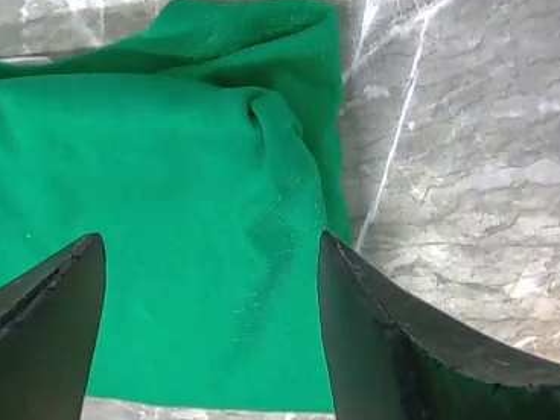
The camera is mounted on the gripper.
Is pixel (478, 212) nearer the camera than pixel (44, 264), or is it the reverse?
Answer:
Between pixel (478, 212) and pixel (44, 264), the lens is nearest to pixel (44, 264).
Distance between pixel (190, 44) and pixel (133, 326) please
Answer:
In the real scene, pixel (190, 44) and pixel (133, 326) are separated by 0.141 meters, point to point.
Depth of pixel (0, 114) from the viewer?
Answer:
The camera sees pixel (0, 114) at a depth of 0.217 meters.
In the actual world, pixel (478, 212) is how far from pixel (0, 114)?
Answer:
Pixel (478, 212) and pixel (0, 114) sit about 0.188 meters from each other.
How far off is pixel (530, 125) from whoever took this picture?
Answer:
The distance between the lens and pixel (530, 125) is 0.216 meters.
Now find how far pixel (44, 264) is from pixel (530, 125).
Answer:
distance from pixel (530, 125) to pixel (44, 264) is roughly 0.171 meters
How much distance separates the camera from pixel (481, 64)?
Answer:
The camera's distance to pixel (481, 64) comes out to 0.207 meters.
Quick one: pixel (133, 326) nearer the lens than pixel (190, 44)? (yes/no)
Answer:
No
